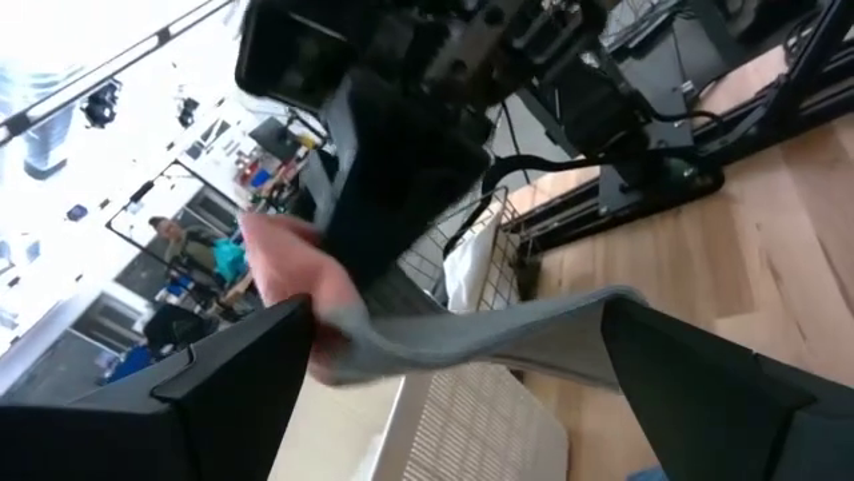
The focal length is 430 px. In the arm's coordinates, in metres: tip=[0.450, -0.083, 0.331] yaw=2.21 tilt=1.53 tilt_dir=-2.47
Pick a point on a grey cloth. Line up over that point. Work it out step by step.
Grey cloth: pixel (543, 349)
Going straight down, the gripper lands at: (472, 322)
Gap right in the picture ≈ 0.007 m
Gap up in the picture ≈ 0.005 m (measured in the arm's xy plane; from this camera angle, the point appears below the landing spot)
Picture right, in the arm's axes = (cos(yaw), sin(yaw)) = (cos(2.21), sin(2.21)) = (-0.597, 0.803)
Picture up, in the arm's axes = (-sin(yaw), cos(yaw)) = (-0.803, -0.597)
Move = gap right * picture right + gap up * picture up = 0.007 * (-0.597, 0.803) + 0.005 * (-0.803, -0.597) = (-0.008, 0.003) m
Goal = tip + move = (0.450, -0.083) + (-0.008, 0.003) = (0.442, -0.080) m
Distance to move = sqrt((-0.008)^2 + 0.003^2) = 0.009 m
Lined up to begin with (within 0.02 m)? 0.009 < 0.02, so yes
